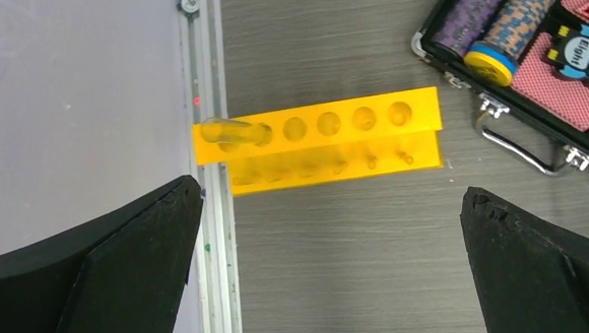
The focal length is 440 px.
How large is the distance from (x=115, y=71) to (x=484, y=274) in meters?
0.41

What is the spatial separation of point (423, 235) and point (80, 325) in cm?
42.3

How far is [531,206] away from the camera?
17.30 inches

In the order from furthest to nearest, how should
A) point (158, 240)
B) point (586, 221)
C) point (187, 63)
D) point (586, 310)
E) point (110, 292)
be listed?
point (187, 63), point (586, 221), point (158, 240), point (110, 292), point (586, 310)

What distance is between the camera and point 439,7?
417 mm

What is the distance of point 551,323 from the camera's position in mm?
84

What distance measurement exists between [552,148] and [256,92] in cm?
32.6

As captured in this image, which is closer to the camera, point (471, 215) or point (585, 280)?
point (585, 280)

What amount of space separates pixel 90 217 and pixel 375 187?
0.899 ft

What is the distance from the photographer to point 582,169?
0.40m

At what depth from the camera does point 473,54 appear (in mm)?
397

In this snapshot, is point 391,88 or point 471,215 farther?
point 391,88

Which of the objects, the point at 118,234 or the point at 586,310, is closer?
the point at 586,310

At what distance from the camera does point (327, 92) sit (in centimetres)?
48.4

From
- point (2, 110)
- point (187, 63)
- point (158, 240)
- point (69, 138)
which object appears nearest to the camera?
point (158, 240)

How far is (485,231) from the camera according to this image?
0.12 metres

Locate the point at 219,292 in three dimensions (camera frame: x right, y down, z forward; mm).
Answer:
(-85, 147, 536)

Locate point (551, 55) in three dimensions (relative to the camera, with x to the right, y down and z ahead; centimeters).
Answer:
(24.8, -10.7, 39.2)

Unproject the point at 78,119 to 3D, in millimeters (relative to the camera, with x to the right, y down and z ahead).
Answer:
(-181, -41, 388)

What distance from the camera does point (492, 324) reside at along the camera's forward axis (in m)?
0.12

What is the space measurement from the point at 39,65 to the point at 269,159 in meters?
0.22

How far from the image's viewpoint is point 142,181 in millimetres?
477

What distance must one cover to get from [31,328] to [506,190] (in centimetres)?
45.6
